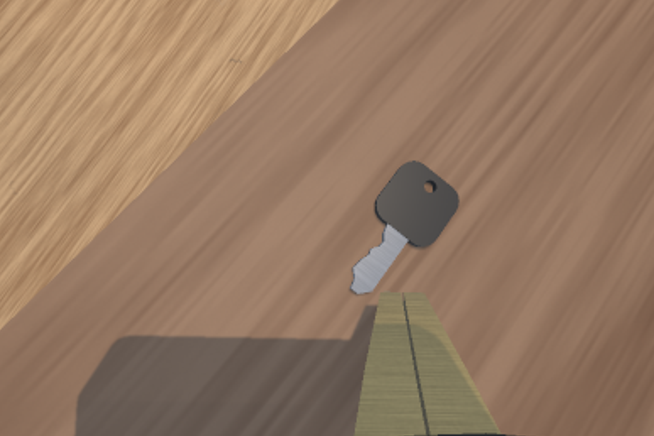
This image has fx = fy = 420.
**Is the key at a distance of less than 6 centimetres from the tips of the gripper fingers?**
Yes.

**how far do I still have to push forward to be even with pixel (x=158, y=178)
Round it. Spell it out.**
Two centimetres.

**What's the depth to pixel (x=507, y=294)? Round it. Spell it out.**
Thirteen centimetres.

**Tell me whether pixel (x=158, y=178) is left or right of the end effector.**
Left.

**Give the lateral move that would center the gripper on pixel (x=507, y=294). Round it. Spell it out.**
Right four centimetres.

